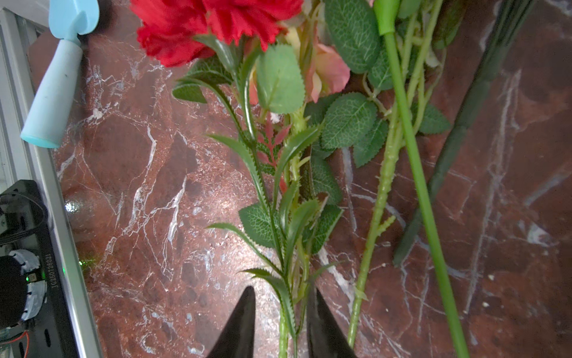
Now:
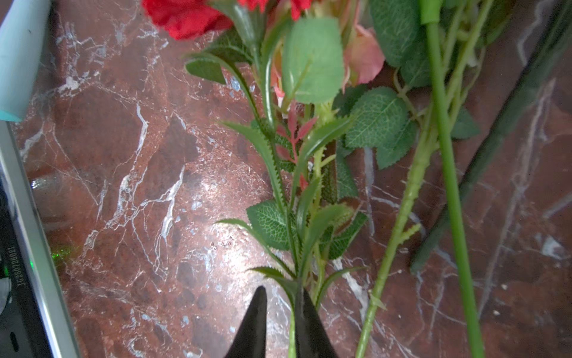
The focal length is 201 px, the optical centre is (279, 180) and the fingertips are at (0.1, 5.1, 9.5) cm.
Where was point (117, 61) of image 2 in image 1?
[132, 92]
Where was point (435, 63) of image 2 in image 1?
[393, 68]
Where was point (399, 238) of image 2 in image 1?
[376, 231]
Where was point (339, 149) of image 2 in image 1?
[317, 151]
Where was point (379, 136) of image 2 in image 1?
[351, 137]
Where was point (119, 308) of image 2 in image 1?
[133, 307]
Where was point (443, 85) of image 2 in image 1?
[403, 86]
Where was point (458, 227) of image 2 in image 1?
[427, 218]
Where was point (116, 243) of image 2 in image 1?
[130, 248]
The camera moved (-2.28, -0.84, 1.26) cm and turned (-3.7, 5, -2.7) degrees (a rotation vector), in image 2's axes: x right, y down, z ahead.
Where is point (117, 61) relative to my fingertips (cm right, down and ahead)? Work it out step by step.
Same point in image 1: (132, 92)
Lens distortion: small
With the camera's turn undone = (132, 92) rotated by (3.7, -5, 2.7) degrees = (103, 61)
Shift in x = 103 - 117 = -14 px
Pixels from centre = 103 - 279 = -176 px
Depth = (focal length * move right - pixels from centre * move ahead) / shift = (201 * (-2.28) - (-176) * 1.26) / (-14) = (-458.28 - (-221.76)) / (-14) = -236.52 / (-14) = 16.9 cm
Right of the camera ~ -13.6 cm
Down from the camera ~ -9.4 cm
Offset = (right, down, depth) - fingertips = (-13.6, -9.4, 16.9) - (0.1, 5.1, 9.5) = (-13.7, -14.5, 7.4) cm
Between the fingers? no
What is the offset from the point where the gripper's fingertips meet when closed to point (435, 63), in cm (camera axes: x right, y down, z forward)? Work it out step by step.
Same point in image 1: (393, 68)
Lens distortion: small
With the camera's turn undone = (393, 68) rotated by (3.7, -5, 2.7) degrees = (380, 61)
Shift in x = 380 - 435 = -55 px
Pixels from centre = 380 - 279 = 101 px
Depth = (focal length * move right - pixels from centre * move ahead) / shift = (201 * (-2.28) - 101 * 1.26) / (-55) = (-458.28 - 127.26) / (-55) = -585.54 / (-55) = 10.6 cm
Right of the camera ~ 8.2 cm
Down from the camera ~ -5.7 cm
Offset = (right, down, depth) - fingertips = (8.2, -5.7, 10.6) - (0.1, 5.1, 9.5) = (8.1, -10.8, 1.1) cm
Between the fingers? no
